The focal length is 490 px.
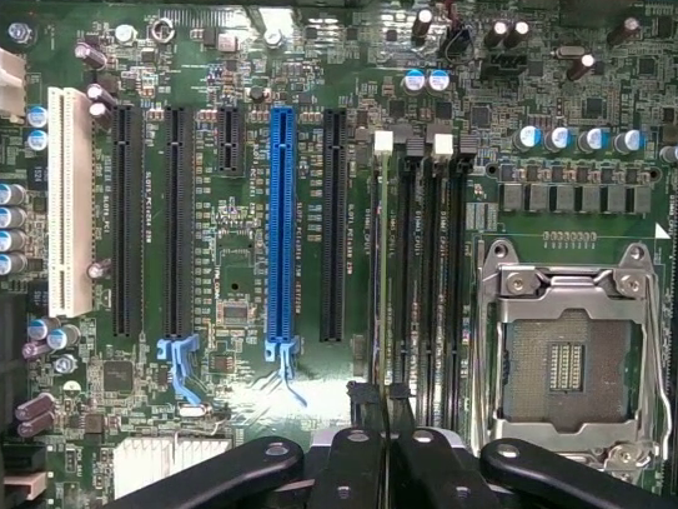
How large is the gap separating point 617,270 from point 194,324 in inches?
6.76

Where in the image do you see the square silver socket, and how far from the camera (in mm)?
[573,364], 196 mm

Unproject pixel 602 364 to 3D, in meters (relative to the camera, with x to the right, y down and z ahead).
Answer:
(0.107, 0.045, 0.195)

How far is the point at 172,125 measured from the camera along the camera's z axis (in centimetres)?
19.0

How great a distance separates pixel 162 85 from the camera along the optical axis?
0.196 m

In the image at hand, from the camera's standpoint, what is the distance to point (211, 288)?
0.201 meters

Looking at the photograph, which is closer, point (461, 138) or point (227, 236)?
point (461, 138)

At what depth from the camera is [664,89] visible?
0.625 ft

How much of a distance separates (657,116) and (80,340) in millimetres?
251

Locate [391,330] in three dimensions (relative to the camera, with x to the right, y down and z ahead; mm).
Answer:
(21, 31, 198)

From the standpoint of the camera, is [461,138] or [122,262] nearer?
[461,138]

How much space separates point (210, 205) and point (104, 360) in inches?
3.03

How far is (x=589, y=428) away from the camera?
0.195 meters

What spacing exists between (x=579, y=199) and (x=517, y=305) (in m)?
0.049

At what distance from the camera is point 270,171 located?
0.623 ft

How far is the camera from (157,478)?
0.646 feet

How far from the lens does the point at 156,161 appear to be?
0.651ft
